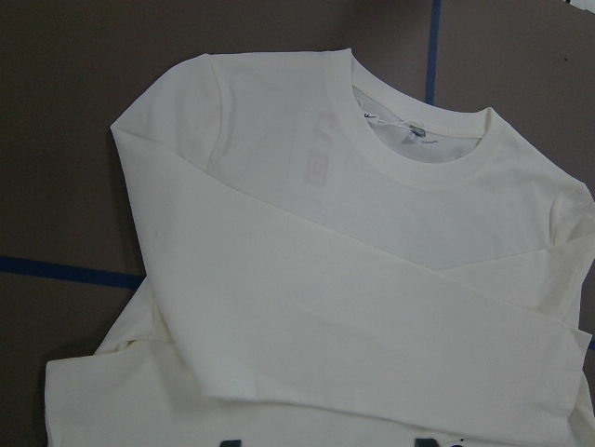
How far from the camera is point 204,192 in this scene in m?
0.331

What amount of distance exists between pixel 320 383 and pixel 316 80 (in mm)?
255

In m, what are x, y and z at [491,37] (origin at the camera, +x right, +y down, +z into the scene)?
(0.209, -0.204, 0.467)

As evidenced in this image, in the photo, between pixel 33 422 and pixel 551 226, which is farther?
pixel 551 226

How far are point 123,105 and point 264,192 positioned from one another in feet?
0.404

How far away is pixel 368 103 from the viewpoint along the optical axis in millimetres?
398

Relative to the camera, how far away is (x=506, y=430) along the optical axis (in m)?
0.396

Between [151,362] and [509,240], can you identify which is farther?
[509,240]

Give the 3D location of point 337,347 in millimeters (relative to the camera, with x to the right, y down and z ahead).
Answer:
(32, 99, 351)

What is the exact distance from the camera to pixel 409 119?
0.411m

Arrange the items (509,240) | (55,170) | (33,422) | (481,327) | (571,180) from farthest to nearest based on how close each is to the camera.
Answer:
(571,180)
(509,240)
(481,327)
(55,170)
(33,422)

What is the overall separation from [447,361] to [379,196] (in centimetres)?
15.9

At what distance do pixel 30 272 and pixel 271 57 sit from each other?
0.247 m

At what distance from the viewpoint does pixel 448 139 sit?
16.77 inches

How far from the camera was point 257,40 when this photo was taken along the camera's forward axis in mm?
368

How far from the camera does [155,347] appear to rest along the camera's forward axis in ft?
0.991

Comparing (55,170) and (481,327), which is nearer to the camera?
(55,170)

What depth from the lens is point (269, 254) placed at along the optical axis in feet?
1.123

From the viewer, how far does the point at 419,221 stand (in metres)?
0.400

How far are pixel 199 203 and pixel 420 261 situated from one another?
8.01 inches

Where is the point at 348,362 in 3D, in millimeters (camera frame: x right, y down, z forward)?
(41, 111, 352)

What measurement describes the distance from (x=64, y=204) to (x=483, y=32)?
0.443m

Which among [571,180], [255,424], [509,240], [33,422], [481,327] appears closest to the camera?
[33,422]
